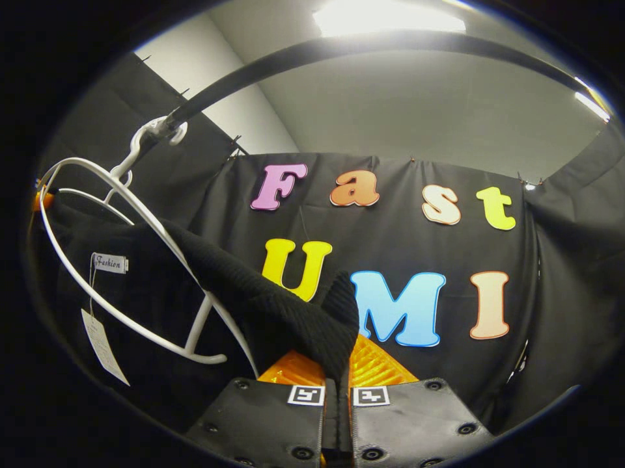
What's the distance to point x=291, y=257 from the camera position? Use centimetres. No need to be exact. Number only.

83

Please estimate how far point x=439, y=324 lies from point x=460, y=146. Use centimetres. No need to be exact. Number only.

215

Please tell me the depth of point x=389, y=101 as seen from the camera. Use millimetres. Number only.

1422

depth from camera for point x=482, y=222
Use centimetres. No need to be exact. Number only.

65

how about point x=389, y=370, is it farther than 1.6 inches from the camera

yes

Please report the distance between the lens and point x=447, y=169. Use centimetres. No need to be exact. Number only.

85

